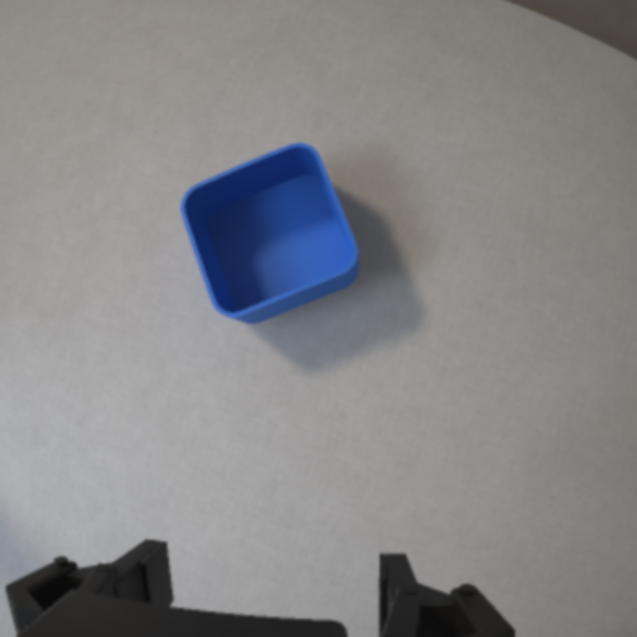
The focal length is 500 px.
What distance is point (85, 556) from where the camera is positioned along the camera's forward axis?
0.365 meters

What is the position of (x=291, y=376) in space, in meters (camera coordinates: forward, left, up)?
(0.363, 0.019, -0.042)

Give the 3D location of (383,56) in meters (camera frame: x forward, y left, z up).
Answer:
(0.380, -0.049, 0.220)

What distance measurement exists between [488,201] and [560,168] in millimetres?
71

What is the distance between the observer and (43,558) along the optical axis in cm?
36.9

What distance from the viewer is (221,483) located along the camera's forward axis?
14.18 inches

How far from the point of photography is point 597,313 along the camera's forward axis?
1.136 ft

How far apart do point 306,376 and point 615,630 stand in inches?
13.66

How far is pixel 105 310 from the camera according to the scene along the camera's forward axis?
38.1 centimetres

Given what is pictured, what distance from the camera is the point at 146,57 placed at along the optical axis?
401 mm

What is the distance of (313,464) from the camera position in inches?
13.99

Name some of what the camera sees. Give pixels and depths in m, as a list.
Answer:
- bin [269, 234]: 0.370 m

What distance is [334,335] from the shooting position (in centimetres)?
36.2
